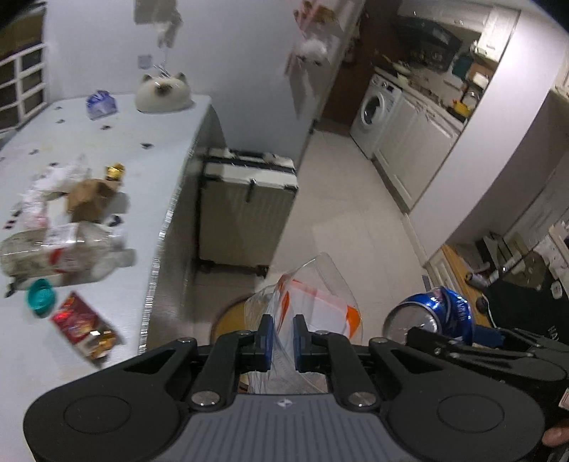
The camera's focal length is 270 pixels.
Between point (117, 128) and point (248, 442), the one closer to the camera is point (248, 442).
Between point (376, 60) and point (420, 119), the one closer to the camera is point (420, 119).
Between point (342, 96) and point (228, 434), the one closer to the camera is point (228, 434).
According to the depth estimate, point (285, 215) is 100.1 cm from the camera.
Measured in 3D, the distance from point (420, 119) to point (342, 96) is 127.6 cm.
